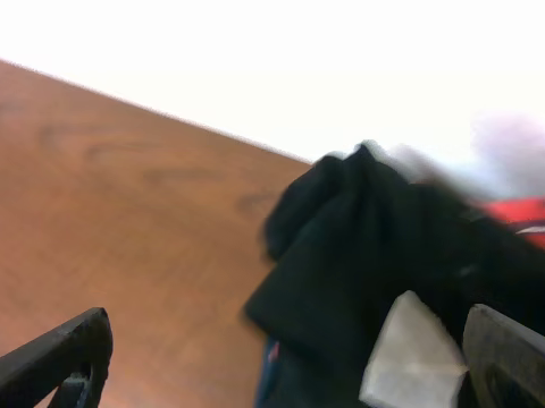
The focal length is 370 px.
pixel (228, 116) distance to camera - 19.1 in
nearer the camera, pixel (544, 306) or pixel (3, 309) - pixel (544, 306)
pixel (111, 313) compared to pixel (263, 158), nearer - pixel (111, 313)
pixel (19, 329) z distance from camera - 15.9 in
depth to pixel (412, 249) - 10.0 in
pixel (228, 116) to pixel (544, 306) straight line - 15.4 in
